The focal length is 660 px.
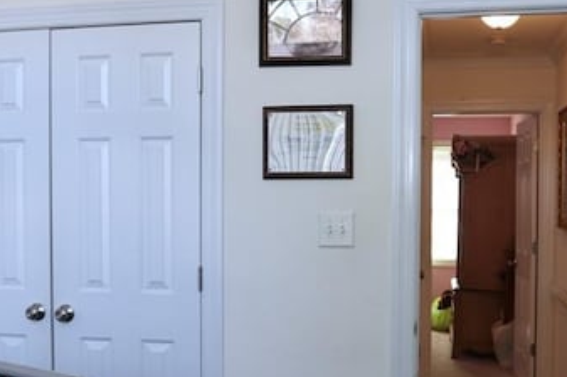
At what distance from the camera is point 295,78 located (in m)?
2.46

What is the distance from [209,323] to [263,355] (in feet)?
0.77

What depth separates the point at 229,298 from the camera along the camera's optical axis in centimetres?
245

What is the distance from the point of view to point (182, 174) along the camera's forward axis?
250 centimetres

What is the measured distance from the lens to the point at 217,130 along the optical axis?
2.47 meters

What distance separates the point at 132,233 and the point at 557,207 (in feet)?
10.8

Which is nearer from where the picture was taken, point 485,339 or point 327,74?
point 327,74

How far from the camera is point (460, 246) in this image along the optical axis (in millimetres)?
6381

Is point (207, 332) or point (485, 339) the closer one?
point (207, 332)

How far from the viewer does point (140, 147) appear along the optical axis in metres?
2.53

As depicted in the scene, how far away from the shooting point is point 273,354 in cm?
242

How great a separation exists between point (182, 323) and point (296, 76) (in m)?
1.02

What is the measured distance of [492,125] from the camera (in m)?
7.43

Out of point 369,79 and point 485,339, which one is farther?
point 485,339

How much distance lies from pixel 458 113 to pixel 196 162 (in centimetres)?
300

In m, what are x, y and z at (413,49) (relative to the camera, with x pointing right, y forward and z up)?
(0.46, 2.42, 0.49)

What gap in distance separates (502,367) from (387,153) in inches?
160

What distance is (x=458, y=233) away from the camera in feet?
21.1

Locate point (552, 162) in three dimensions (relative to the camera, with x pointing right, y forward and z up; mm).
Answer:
(1917, 4804, 177)

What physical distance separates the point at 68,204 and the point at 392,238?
1.26 m

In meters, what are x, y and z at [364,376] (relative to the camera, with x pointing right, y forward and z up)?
(0.30, 2.38, -0.69)
